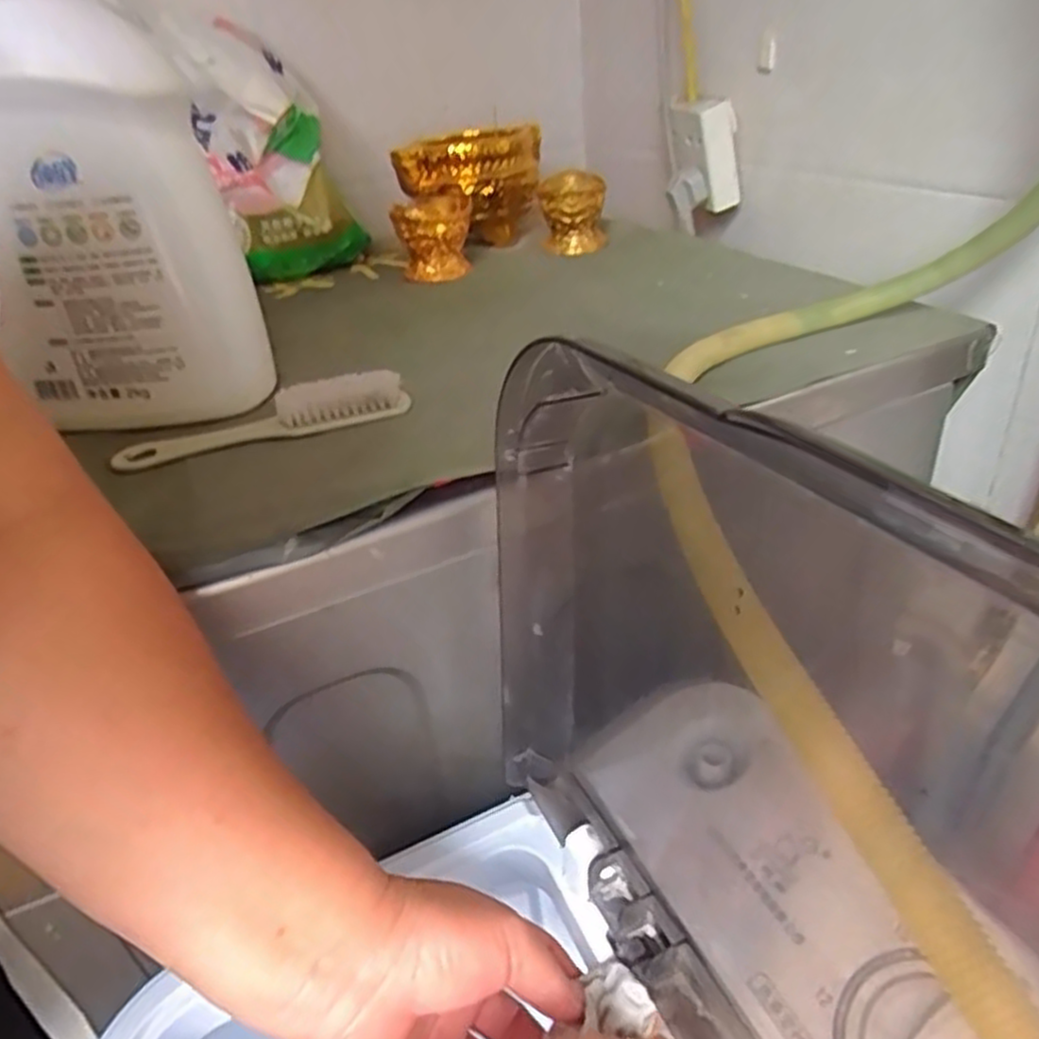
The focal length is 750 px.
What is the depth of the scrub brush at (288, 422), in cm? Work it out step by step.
Edges: (111, 459), (406, 392)
Real size across the view ~ 16.5 cm
Apparent size = sqrt((406 - 111)**2 + (459 - 392)**2) = 303 px
Distance = focal length * real size / apparent size = 750 * 16.5 / 303 = 40.8 cm
